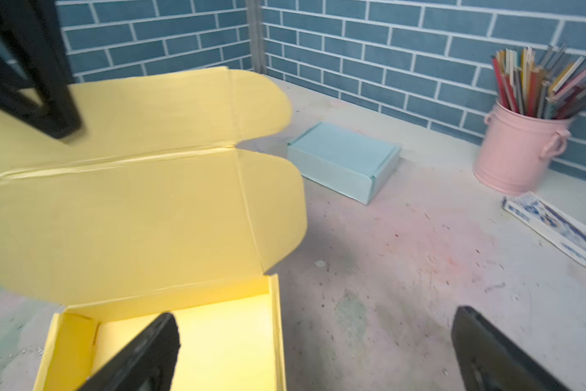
- Is the pink cup less or more of a hazard to an arm working on the left side of the view than to one on the right?
- Less
- If I nudge the pink cup horizontally to increase its separation from the gripper, does it move right or left?
- Right
